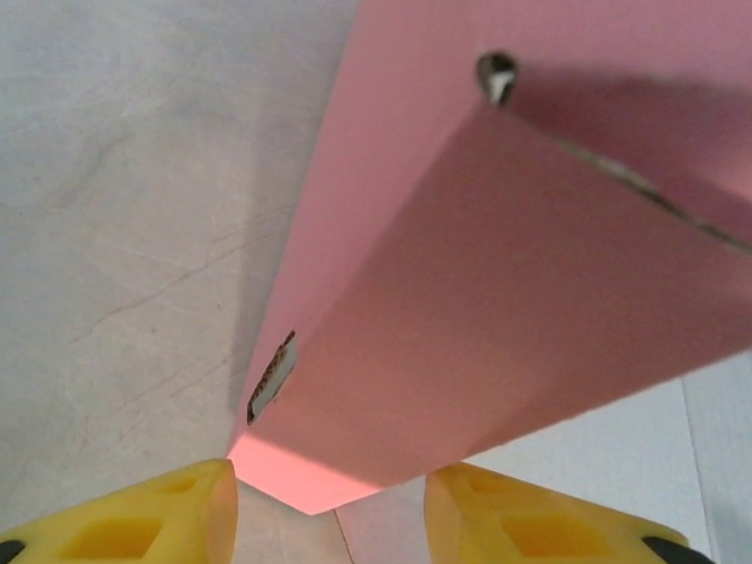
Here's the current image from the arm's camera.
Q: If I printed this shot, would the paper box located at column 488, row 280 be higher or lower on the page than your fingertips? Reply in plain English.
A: The paper box located at column 488, row 280 is higher in the shot.
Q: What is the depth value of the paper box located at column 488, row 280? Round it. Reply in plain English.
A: The distance between the lens and the paper box located at column 488, row 280 is 2 inches.
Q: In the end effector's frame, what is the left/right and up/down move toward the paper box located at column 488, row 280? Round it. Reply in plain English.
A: Relative to where the gripper currently aims, the paper box located at column 488, row 280 lies 1 inch right and 2 inches up.
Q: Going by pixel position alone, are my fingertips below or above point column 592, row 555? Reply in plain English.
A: The fingertips appear above point column 592, row 555 in the photo.
